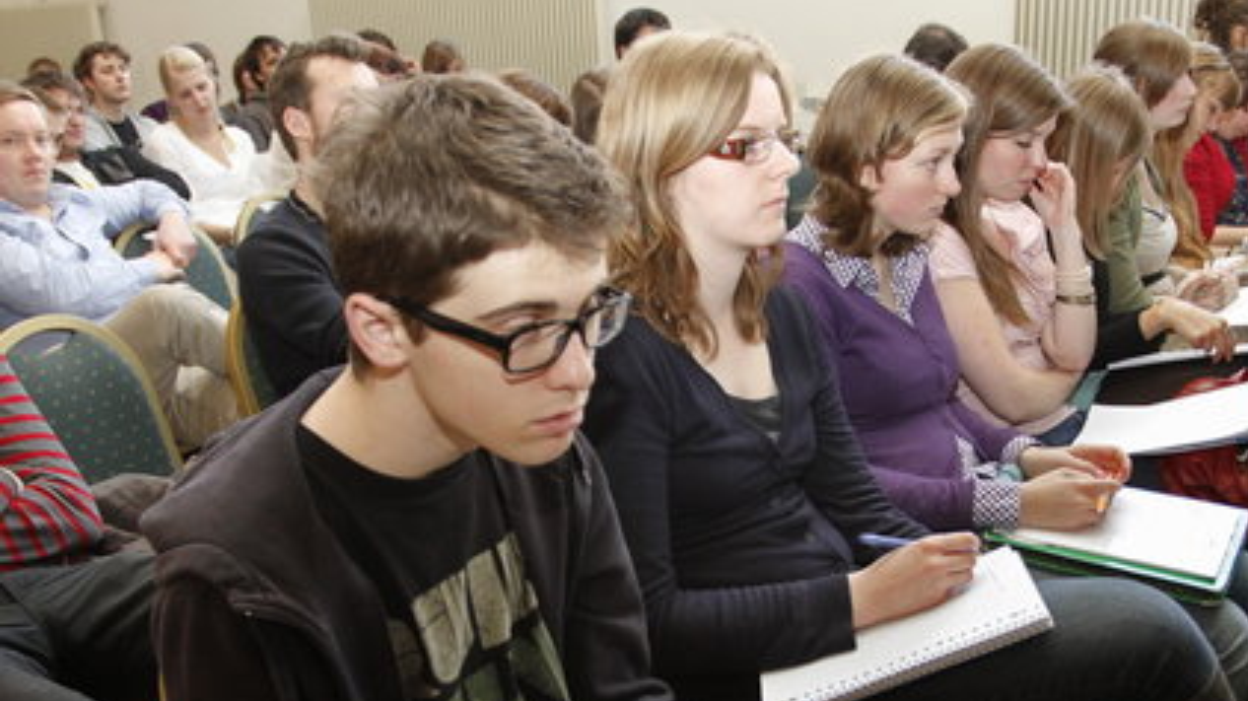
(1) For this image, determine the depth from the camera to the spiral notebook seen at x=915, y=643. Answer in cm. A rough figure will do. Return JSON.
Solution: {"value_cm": 169}
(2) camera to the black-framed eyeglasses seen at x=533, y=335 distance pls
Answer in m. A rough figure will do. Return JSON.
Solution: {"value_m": 1.35}
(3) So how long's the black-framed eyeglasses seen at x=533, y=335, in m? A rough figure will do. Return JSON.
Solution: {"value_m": 0.17}
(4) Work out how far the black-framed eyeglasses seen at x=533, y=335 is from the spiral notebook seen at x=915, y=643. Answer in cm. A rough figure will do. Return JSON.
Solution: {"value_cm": 53}
